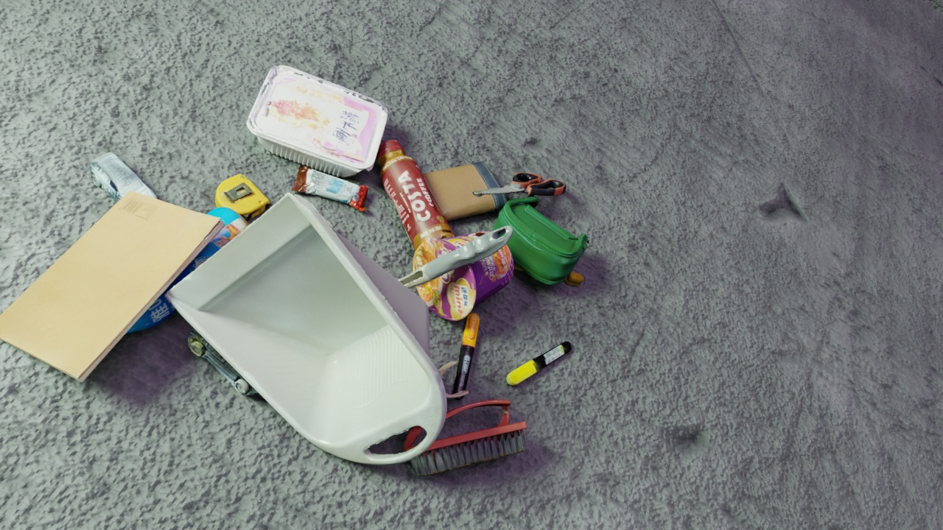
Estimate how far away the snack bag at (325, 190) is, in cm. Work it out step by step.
Edge pixels: (296, 177), (365, 197)
Actual size across the view ≈ 9.8 cm
Size in the image = √((365 - 296)² + (197 - 177)²) = 72 px
Focal length ≈ 680 px
Depth = focal length × actual size / size in the image = 680 × 9.8 / 72 = 92.6 cm
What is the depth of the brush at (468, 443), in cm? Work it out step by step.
Edge pixels: (404, 450), (525, 421)
Actual size across the view ≈ 14.5 cm
Size in the image = √((525 - 404)² + (450 - 421)²) = 124 px
Depth = focal length × actual size / size in the image = 680 × 14.5 / 124 = 79.5 cm
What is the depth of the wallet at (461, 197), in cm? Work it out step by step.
Edge pixels: (433, 197), (498, 183)
Actual size across the view ≈ 9.9 cm
Size in the image = √((498 - 433)² + (197 - 183)²) = 66 px
Depth = focal length × actual size / size in the image = 680 × 9.9 / 66 = 102.0 cm
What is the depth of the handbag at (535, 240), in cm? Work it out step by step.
Edge pixels: (500, 210), (574, 268)
Actual size across the view ≈ 13.7 cm
Size in the image = √((574 - 500)² + (268 - 210)²) = 94 px
Depth = focal length × actual size / size in the image = 680 × 13.7 / 94 = 99.1 cm
